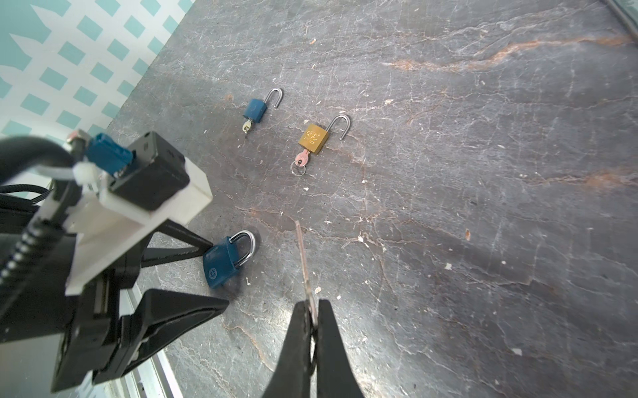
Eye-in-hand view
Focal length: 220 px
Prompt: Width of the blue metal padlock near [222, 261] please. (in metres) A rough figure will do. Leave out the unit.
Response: 0.03

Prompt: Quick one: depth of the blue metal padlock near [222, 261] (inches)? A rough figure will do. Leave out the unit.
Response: 9

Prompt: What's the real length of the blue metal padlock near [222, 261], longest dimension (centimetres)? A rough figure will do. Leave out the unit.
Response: 6

